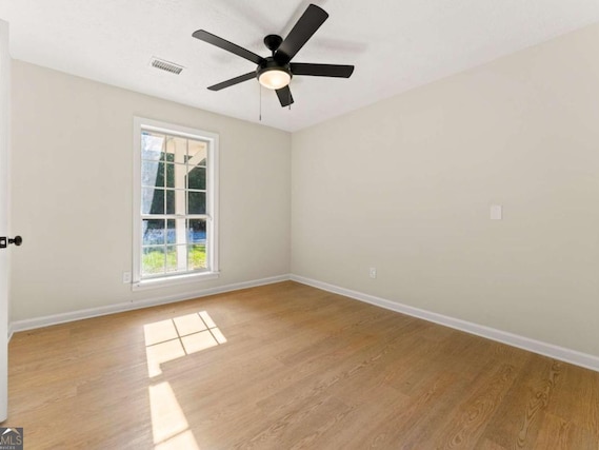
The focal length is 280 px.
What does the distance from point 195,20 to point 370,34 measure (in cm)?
137

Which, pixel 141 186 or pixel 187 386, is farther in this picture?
pixel 141 186

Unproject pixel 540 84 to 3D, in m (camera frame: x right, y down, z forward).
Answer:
(1.98, -1.15, 2.37)

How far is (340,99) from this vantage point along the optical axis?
3.47m

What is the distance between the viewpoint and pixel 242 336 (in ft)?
8.63

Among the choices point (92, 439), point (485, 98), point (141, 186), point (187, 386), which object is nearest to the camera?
point (92, 439)

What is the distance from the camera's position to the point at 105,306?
10.2 feet

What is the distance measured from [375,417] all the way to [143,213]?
324cm

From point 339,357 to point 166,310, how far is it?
213 centimetres

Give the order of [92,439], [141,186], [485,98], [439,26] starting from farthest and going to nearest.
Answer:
1. [141,186]
2. [485,98]
3. [439,26]
4. [92,439]

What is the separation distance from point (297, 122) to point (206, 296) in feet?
9.43

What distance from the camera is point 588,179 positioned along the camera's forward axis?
2174mm

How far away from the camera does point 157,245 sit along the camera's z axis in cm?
358

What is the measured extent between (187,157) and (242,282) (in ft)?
6.50

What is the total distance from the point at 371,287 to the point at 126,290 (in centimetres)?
297

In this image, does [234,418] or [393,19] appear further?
[393,19]

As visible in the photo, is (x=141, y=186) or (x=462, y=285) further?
(x=141, y=186)

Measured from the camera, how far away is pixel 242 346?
2.45 metres

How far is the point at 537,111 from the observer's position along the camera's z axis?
2.38m

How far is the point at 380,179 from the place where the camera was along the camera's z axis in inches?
139

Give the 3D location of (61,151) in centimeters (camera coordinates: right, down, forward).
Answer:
(-243, -75, 280)

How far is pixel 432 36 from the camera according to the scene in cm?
231

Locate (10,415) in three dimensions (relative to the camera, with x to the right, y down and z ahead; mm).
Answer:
(-1627, 1069, 1536)
